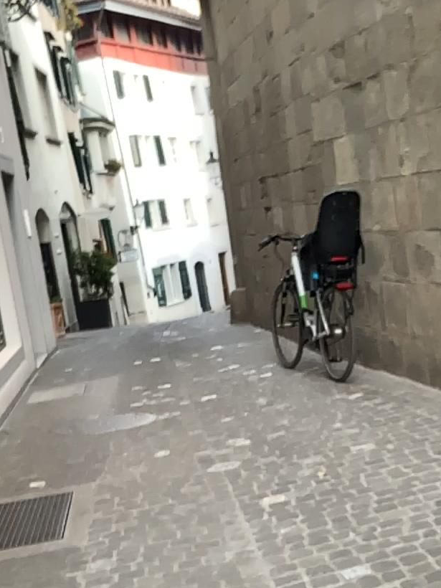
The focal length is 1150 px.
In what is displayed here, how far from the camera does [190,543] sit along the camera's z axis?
4.94 metres

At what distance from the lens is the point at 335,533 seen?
471 centimetres

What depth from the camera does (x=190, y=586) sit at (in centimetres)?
438

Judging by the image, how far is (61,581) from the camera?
15.4ft
